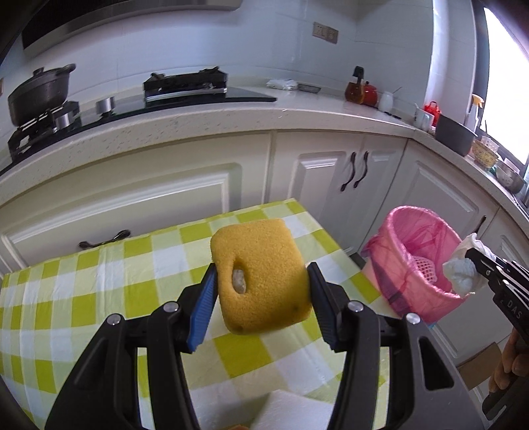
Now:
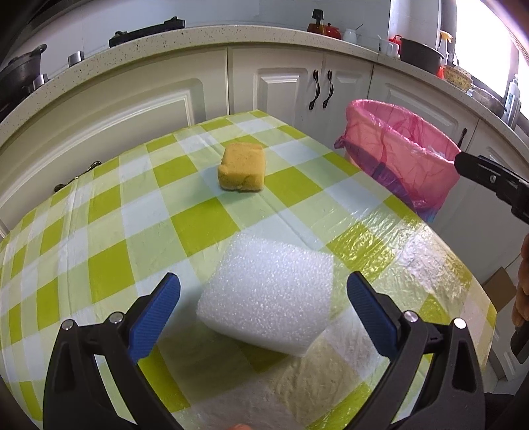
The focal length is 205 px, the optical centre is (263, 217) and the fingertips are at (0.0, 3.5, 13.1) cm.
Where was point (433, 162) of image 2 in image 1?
[443, 299]
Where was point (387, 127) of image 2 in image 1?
[413, 268]
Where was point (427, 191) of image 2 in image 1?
[431, 314]
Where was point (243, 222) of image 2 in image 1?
[274, 354]
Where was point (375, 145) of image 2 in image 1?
[397, 276]
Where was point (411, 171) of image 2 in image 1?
[421, 305]
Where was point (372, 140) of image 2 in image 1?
[396, 271]
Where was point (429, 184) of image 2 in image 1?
[434, 311]
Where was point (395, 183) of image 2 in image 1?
[406, 309]
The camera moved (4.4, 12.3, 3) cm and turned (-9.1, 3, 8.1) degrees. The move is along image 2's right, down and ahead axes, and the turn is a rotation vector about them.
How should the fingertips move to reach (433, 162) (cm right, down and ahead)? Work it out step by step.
Match in image 1: (443, 299)
Lens distortion: too large to triangulate
Depth by eye ≈ 19.0 cm
Right of the camera ≈ 22.3 cm
Down from the camera ≈ -7.3 cm
From the fingertips = (right, down, depth) - fingertips = (22.3, -7.3, 19.0) - (0.0, 3.5, 13.1) = (22.3, -10.8, 5.9) cm
Between the fingers? no
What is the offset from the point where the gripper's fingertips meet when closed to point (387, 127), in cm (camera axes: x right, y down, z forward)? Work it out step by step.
Match in image 1: (413, 268)
Lens distortion: too large to triangulate
Depth by eye ≈ 21.4 cm
Right of the camera ≈ 16.3 cm
Down from the camera ≈ -11.9 cm
From the fingertips = (right, down, depth) - fingertips = (16.3, -11.9, 21.4) - (0.0, 3.5, 13.1) = (16.3, -15.4, 8.3) cm
Between the fingers? no
